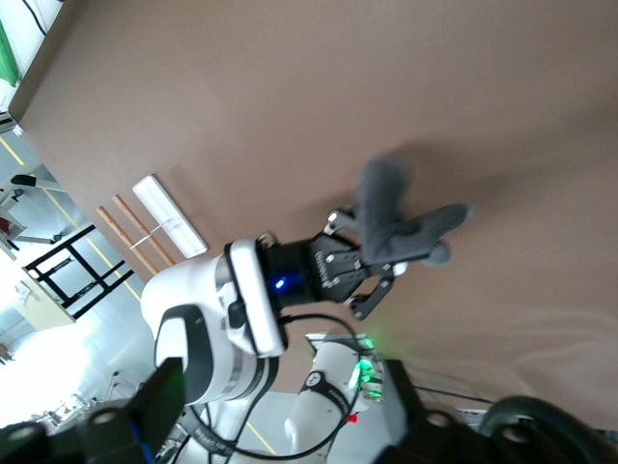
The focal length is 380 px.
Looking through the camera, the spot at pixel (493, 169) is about 55.1 cm away.
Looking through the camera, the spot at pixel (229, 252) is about 35.8 cm away.
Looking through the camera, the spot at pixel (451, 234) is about 64.8 cm away.
